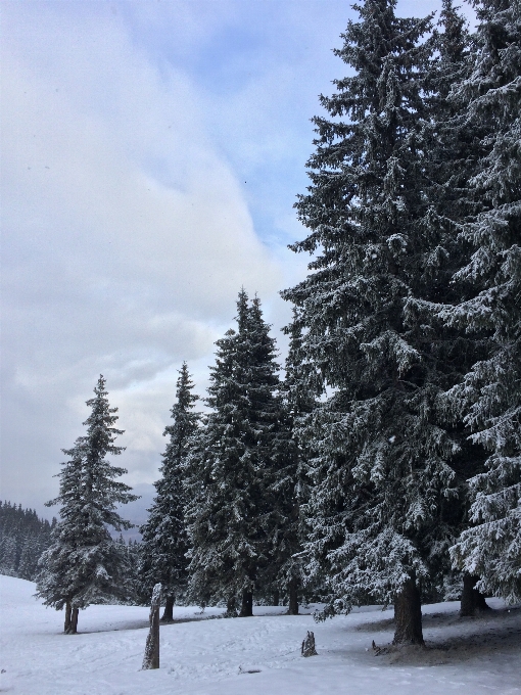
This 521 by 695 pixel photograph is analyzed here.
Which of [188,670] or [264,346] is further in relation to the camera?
[264,346]

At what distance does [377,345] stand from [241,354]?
1421 cm

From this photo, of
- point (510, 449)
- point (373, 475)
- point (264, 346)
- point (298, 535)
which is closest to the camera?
point (510, 449)

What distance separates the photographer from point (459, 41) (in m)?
17.8

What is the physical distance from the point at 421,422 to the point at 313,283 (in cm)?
522

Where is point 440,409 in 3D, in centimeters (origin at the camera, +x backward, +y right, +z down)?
(-1145, 423, 145)

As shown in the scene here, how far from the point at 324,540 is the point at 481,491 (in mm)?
4498

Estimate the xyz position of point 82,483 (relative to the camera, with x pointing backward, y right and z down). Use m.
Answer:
(-27.36, -9.98, 7.64)

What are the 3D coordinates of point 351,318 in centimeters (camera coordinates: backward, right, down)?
(-1344, 251, -80)

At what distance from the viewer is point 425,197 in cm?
1393

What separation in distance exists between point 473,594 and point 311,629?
6.00m

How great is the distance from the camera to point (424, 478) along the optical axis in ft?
37.2

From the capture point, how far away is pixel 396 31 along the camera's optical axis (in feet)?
49.0

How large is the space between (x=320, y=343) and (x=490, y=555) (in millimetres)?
6044

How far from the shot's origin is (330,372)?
43.6 ft

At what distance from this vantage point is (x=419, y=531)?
1178cm

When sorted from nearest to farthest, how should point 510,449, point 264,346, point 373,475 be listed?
point 510,449, point 373,475, point 264,346

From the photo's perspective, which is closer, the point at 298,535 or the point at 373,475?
the point at 373,475

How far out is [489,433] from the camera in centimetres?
914

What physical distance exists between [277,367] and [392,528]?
1588cm

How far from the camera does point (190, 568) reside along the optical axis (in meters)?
23.7

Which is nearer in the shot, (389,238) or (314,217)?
(389,238)

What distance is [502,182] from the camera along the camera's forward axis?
938cm
